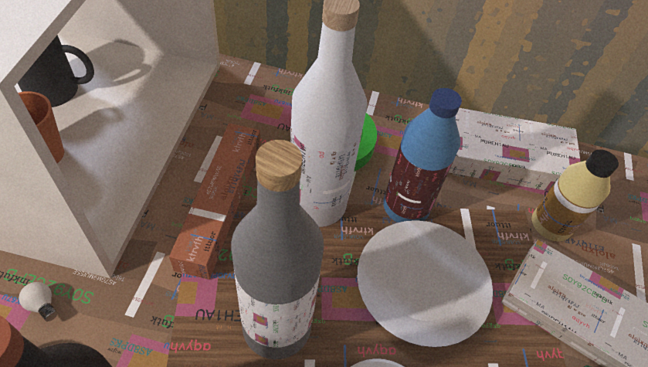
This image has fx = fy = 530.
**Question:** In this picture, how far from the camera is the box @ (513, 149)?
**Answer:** Somewhere near 713mm.

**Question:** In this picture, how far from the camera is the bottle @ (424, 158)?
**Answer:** Somewhere near 567mm.

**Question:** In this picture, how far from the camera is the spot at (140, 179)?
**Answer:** Somewhere near 671mm.

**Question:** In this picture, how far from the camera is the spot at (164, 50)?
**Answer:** Somewhere near 803mm.

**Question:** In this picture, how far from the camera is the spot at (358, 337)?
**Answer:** Somewhere near 586mm.

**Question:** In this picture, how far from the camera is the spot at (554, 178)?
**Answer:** Somewhere near 701mm.

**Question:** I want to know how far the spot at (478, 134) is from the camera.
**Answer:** Its depth is about 724mm.

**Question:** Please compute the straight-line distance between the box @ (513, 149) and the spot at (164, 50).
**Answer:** I get 527mm.

